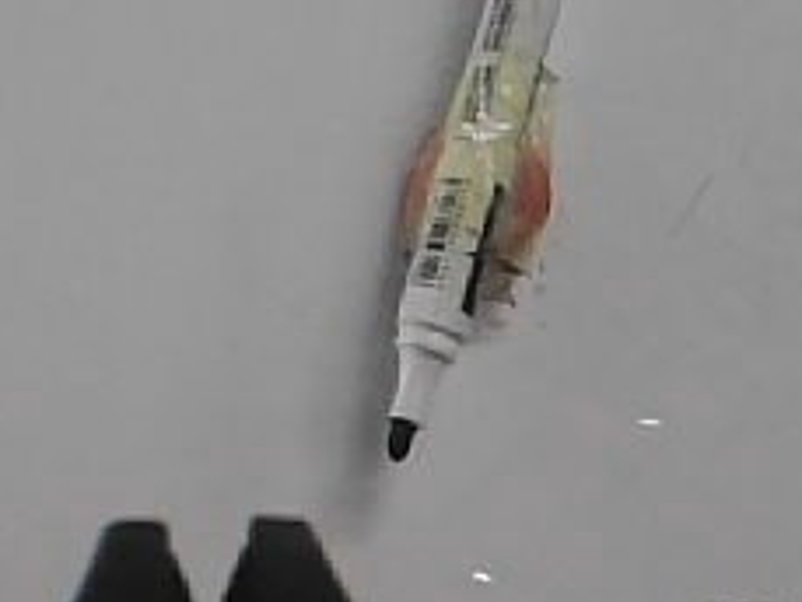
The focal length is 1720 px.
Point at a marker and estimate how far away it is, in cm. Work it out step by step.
Location: (478, 204)
Edge pixels: (428, 146), (546, 162)
Span in the image = √((546 − 428)² + (162 − 146)²) = 119 px
Actual span ≈ 2.4 cm
Depth = focal length × actual span ÷ span in the image = 1720 × 2.4 ÷ 119 = 34.7 cm
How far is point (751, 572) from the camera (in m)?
0.345
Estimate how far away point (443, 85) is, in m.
0.379
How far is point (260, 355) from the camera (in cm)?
35.5
